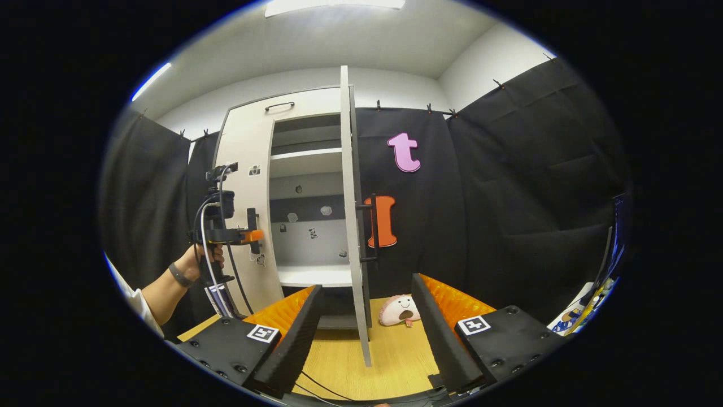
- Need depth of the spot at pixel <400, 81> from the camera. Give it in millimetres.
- 660 millimetres
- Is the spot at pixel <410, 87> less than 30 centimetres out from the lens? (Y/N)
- N
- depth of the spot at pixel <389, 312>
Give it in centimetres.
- 31.7 centimetres
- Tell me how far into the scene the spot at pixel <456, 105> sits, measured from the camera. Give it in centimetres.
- 66.7 centimetres
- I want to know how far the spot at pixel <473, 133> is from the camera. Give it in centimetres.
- 43.7 centimetres
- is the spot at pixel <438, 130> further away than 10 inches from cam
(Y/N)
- Y
